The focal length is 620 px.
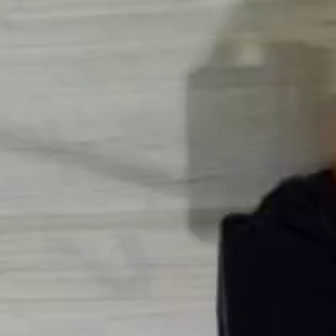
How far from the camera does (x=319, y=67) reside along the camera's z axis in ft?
0.60

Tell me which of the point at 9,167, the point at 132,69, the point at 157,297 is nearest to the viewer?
the point at 132,69

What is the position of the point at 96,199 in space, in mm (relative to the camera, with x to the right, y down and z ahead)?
(-24, 11, 213)

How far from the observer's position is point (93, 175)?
8.19 inches

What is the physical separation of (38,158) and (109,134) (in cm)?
2.5

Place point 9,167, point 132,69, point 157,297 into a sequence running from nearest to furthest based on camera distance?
point 132,69
point 9,167
point 157,297

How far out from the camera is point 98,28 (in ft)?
0.59

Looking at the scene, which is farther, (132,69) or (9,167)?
(9,167)

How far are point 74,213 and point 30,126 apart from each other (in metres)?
0.04

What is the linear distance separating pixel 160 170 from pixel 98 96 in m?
0.03

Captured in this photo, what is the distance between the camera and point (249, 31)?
0.18m

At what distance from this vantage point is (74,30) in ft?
0.59

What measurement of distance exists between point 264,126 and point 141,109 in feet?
0.13

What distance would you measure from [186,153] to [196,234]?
0.110ft

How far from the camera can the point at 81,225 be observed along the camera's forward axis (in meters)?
0.22

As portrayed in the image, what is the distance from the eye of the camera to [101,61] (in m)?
0.18

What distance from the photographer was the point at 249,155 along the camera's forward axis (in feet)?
0.66

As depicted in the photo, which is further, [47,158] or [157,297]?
[157,297]

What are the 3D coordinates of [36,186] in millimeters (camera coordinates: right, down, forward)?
(-43, 6, 211)

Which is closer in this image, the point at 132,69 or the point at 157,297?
the point at 132,69

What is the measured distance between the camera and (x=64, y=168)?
20.7 centimetres

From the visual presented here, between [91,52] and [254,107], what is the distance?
5.2 centimetres

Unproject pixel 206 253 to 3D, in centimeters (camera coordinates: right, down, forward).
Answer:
(1.4, 3.0, 22.5)
